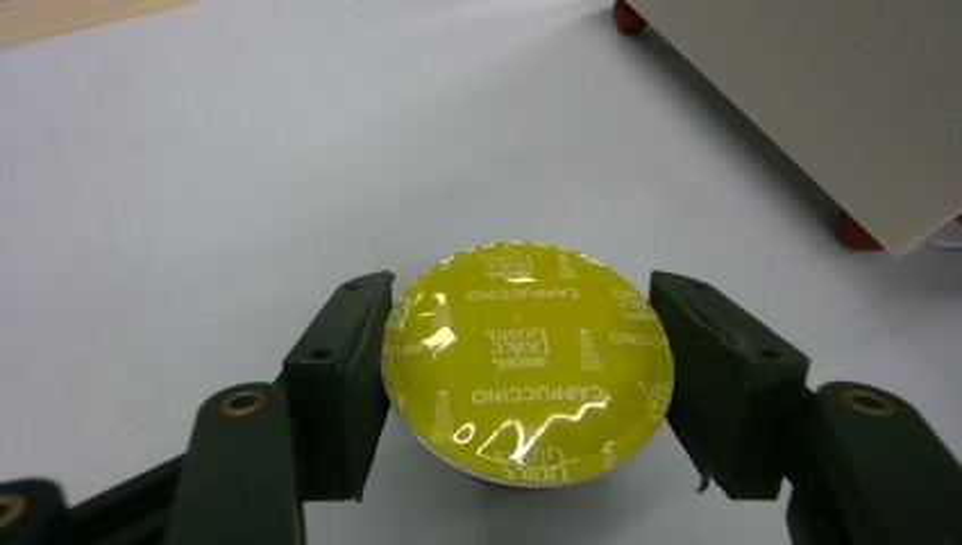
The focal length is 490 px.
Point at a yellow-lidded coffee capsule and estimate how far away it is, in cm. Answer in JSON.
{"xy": [529, 373], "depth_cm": 8.5}
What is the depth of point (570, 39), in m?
0.212
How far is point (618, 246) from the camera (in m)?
0.161
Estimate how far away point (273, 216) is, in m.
0.164
